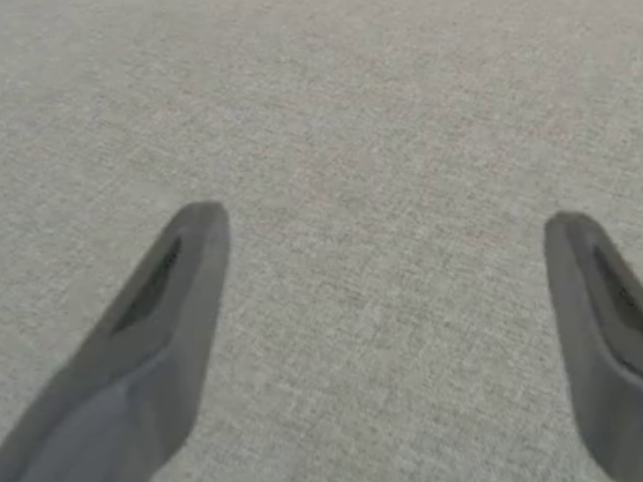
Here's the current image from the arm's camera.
(1) camera to point (530, 305) distance pls
Solution: 7.6 in.
(2) Quick one: point (393, 434) nearer the lens than point (460, 142)?
Solution: Yes.
(3) I need to know: is point (528, 354) over 4 in from the camera?
Solution: Yes.
(4) camera distance: point (500, 101) less than point (481, 354)?
Solution: No.
(5) Is point (593, 262) less than 2 in out from the lens?
Solution: No.
(6) Estimate the true distance between point (393, 434) and point (593, 262).
Solution: 3.5 in.
